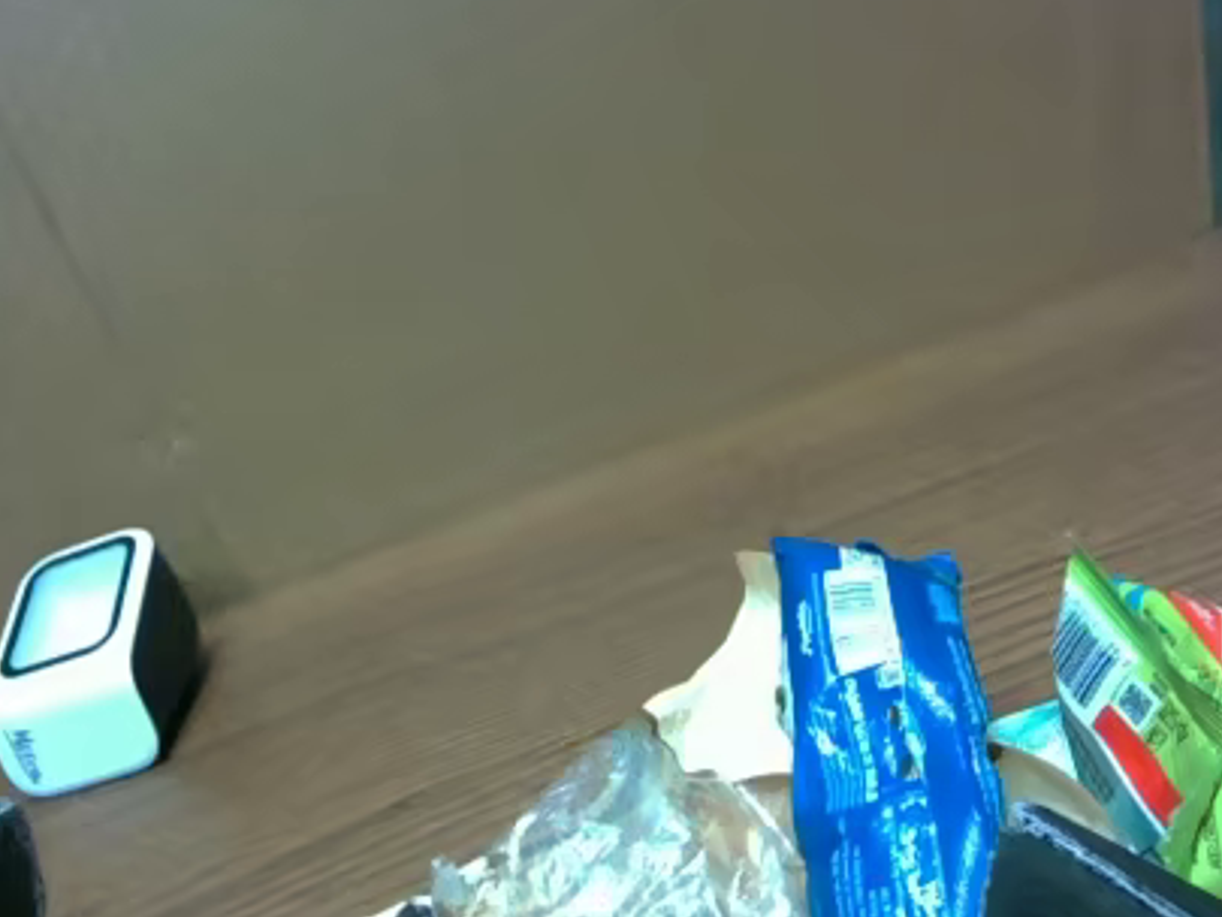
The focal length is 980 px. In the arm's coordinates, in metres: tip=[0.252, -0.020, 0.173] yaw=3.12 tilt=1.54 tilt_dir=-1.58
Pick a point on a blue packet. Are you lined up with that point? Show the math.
Blue packet: at (897, 773)
Spot straight below the gripper: below the image
Error right in the image ≈ 0.057 m
Error up in the image ≈ 0.120 m
Image right, in the arm's axes = (cos(yaw), sin(yaw)) = (cos(3.12), sin(3.12)) = (-1.000, 0.022)
Image up, in the arm's axes = (-sin(yaw), cos(yaw)) = (-0.022, -1.000)
Move = error right × image right + error up × image up = 0.057 × (-1.000, 0.022) + 0.120 × (-0.022, -1.000) = (-0.060, -0.119) m
Goal = tip + move = (0.252, -0.020) + (-0.060, -0.119) = (0.192, -0.139) m
Distance to move = √((-0.060)² + (-0.119)²) = 0.133 m
Lined up (within 0.02 m)? 0.133 ≥ 0.02, so no
